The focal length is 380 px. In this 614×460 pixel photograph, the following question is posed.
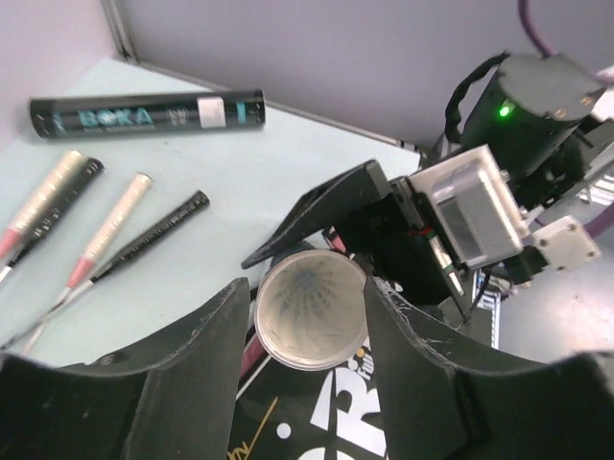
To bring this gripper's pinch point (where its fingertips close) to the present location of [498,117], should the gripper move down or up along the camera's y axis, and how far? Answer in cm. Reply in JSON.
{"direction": "up", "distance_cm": 8.3}

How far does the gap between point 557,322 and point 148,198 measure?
694 millimetres

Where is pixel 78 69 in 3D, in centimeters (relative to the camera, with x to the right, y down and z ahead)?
(-46.4, -32.7, 74.1)

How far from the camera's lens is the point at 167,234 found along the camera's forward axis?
0.584 m

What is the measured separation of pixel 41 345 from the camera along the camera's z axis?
0.482 metres

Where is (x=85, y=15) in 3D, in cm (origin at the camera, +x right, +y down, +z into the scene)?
(-43.6, -42.2, 72.0)

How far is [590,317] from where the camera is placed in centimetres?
60.4

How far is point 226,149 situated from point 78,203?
0.262m

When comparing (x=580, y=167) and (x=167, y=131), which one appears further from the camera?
(x=167, y=131)

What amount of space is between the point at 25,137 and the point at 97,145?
121 millimetres

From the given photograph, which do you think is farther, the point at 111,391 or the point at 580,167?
the point at 580,167

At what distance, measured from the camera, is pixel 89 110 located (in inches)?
24.78

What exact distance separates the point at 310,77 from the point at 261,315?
0.672 m

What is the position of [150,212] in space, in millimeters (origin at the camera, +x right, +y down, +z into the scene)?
(-259, -33, 604)

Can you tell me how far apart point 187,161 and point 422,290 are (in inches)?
21.54

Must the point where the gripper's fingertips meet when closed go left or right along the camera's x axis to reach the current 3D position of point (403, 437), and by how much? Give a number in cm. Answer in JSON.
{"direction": "right", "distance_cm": 2.3}

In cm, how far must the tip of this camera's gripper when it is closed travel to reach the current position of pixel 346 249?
14.0

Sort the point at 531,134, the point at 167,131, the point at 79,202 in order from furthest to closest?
the point at 167,131 → the point at 79,202 → the point at 531,134

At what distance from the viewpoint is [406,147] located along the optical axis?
0.773m

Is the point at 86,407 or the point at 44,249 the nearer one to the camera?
the point at 86,407

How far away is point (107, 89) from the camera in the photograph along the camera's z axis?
741mm

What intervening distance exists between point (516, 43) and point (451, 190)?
1.920 ft

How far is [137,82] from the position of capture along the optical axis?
76.2cm

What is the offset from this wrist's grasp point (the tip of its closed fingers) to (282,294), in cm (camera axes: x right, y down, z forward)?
(-1.4, 1.8, 6.7)

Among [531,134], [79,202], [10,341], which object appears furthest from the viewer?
[79,202]

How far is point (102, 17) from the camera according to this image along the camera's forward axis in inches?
29.91

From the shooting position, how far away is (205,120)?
26.85 inches
